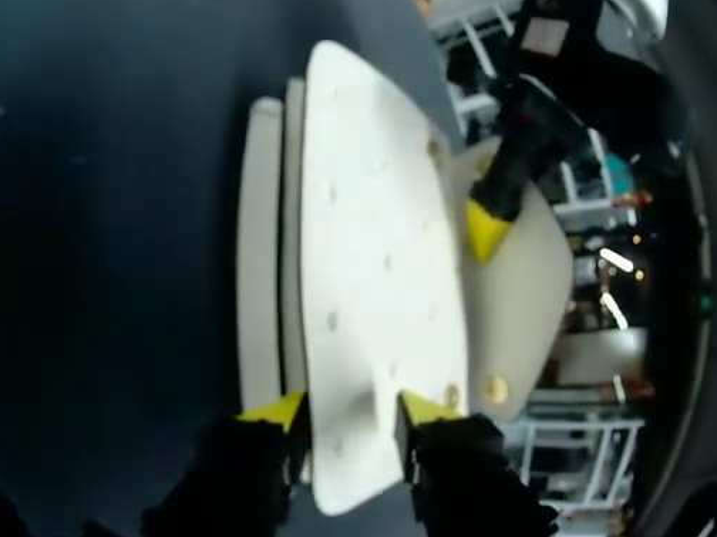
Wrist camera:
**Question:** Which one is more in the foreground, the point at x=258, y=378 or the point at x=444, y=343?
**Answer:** the point at x=258, y=378

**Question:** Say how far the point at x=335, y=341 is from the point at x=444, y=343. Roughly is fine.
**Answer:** 8 cm

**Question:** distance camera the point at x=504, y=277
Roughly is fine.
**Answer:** 17 cm

